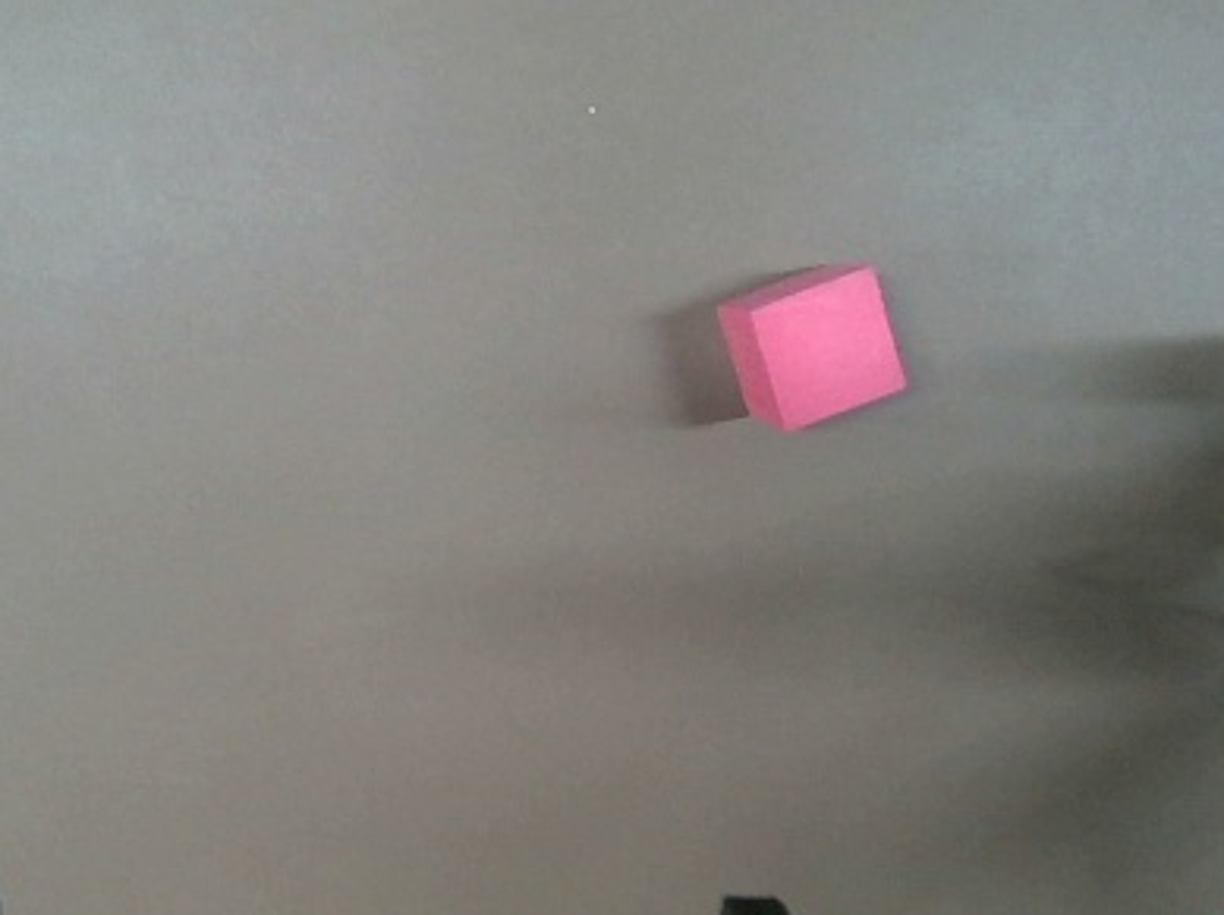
<question>need width of the pink cube seen at [810, 334]
(Unit: m)</question>
<answer>Close to 0.071 meters.</answer>
